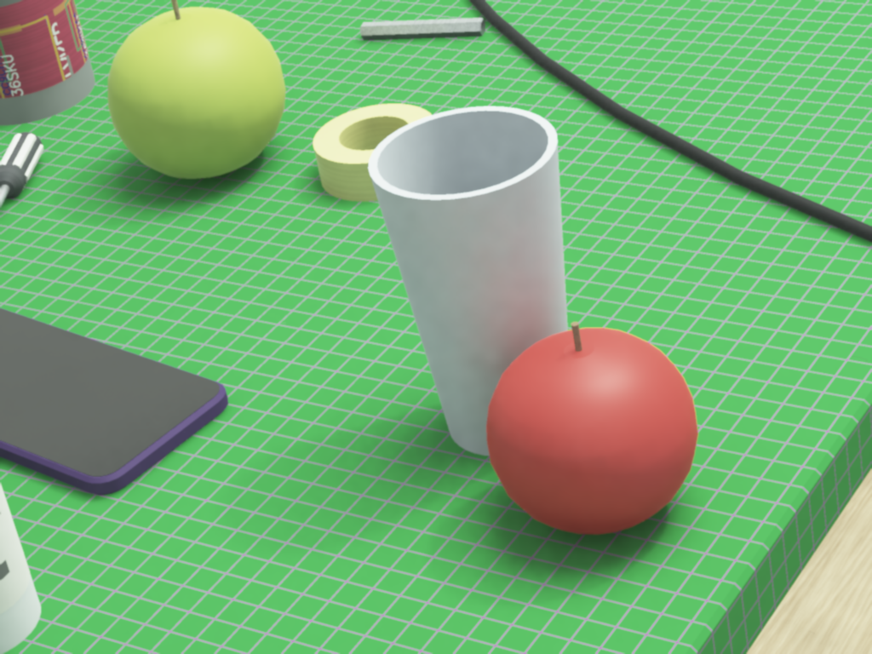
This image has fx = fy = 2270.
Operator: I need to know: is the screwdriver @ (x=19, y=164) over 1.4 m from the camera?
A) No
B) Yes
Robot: A
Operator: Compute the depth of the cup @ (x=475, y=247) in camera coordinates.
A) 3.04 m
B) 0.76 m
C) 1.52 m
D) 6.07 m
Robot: B
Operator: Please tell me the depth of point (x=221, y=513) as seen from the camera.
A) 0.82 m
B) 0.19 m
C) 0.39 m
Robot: A
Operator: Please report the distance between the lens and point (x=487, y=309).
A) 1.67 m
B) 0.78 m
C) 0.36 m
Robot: B
